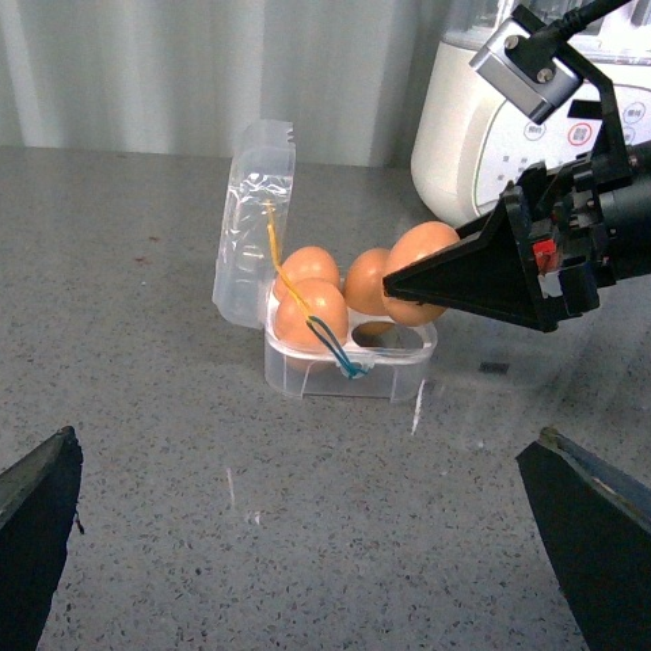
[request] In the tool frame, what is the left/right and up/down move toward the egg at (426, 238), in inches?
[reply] Right by 3.3 inches, down by 1.2 inches.
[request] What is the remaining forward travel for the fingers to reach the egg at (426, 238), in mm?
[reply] 195 millimeters.
